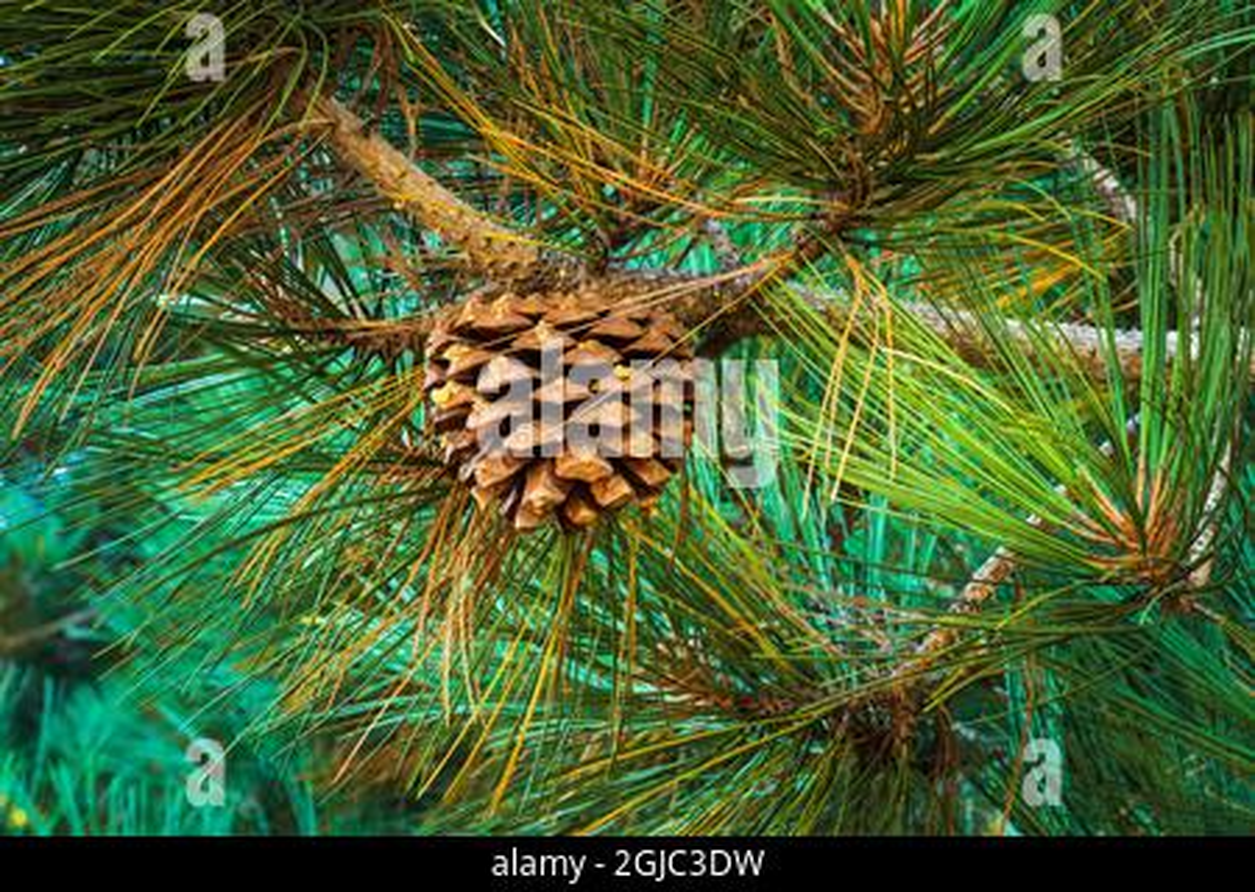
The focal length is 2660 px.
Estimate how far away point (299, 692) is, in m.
1.151
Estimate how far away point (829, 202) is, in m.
0.994
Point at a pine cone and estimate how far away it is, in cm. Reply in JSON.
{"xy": [561, 402], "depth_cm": 99.0}
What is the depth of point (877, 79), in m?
0.932
